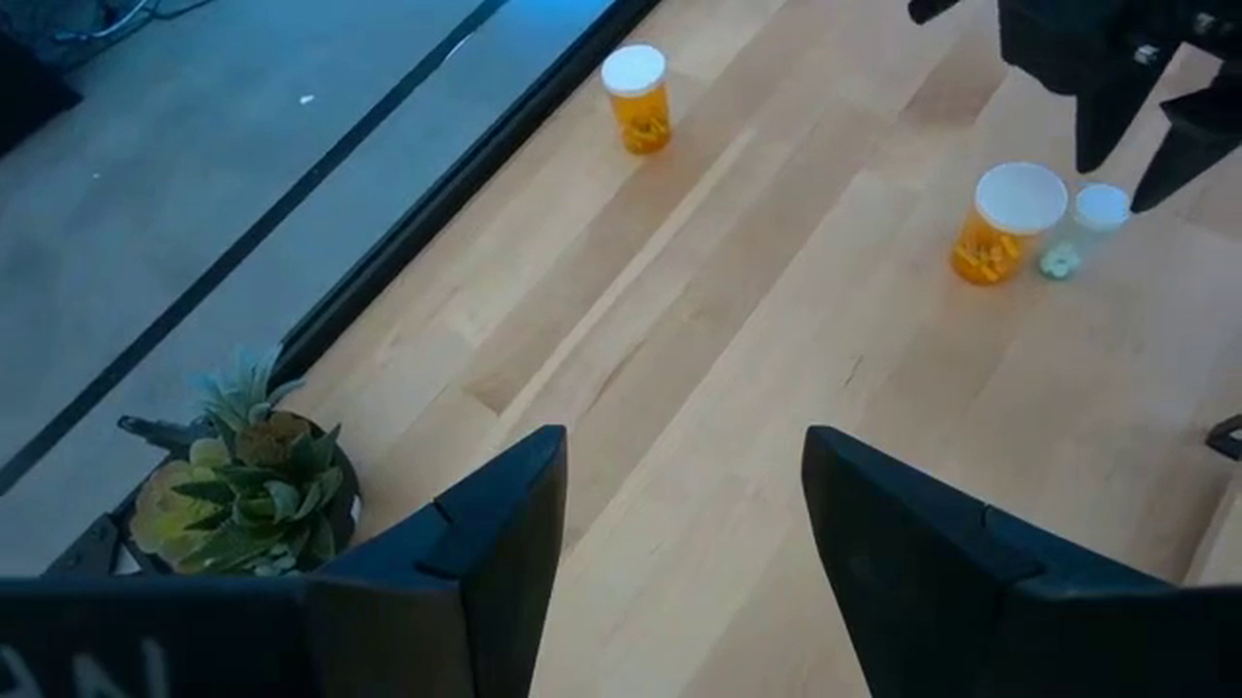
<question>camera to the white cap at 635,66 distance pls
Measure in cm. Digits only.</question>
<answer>43.9</answer>
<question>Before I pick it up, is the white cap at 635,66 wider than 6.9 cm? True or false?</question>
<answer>false</answer>
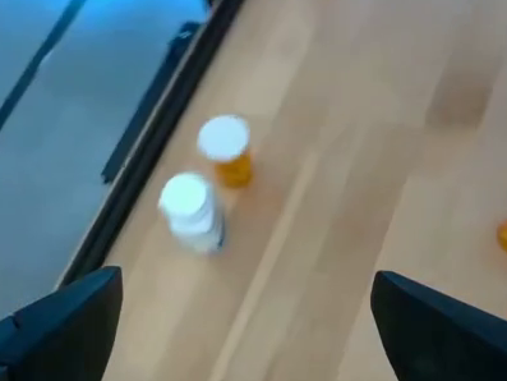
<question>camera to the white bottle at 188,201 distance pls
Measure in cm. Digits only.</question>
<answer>33.4</answer>
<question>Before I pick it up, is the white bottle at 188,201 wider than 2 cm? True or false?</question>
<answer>true</answer>
